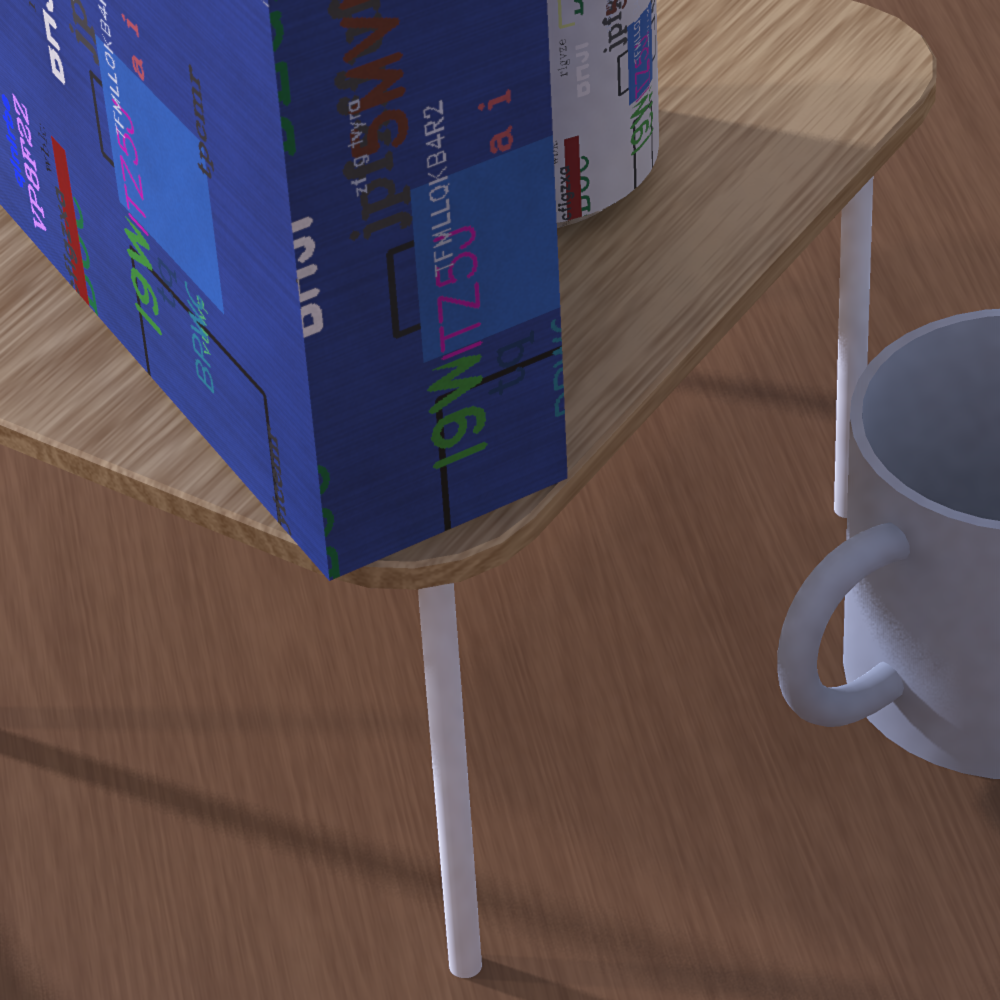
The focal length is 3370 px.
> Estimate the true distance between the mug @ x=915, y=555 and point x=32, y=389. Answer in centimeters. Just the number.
22.1
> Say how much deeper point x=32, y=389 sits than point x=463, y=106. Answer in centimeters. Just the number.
10.8
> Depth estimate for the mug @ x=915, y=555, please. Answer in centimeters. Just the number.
82.7
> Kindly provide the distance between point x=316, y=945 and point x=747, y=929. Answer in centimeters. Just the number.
10.6
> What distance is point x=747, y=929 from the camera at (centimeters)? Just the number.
82.7
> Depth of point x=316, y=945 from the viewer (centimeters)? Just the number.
82.9
